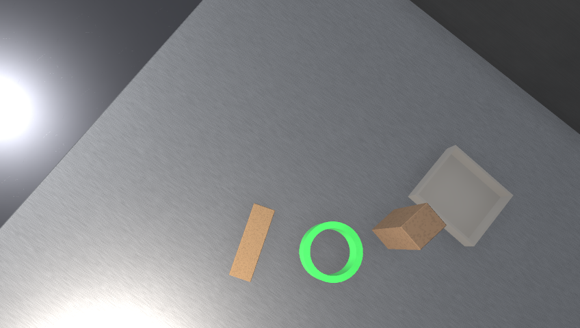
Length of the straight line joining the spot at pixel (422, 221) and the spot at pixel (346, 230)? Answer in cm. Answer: 14.3 cm
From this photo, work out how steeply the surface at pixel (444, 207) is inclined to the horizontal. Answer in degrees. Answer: 0 deg
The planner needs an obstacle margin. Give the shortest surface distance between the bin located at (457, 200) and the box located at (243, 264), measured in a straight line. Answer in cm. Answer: 23.6 cm
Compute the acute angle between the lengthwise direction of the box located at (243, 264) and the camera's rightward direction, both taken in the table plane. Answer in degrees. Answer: 71 deg
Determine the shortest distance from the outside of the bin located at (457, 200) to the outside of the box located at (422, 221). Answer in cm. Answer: 3.4 cm
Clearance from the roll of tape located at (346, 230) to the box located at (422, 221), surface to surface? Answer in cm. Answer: 3.6 cm
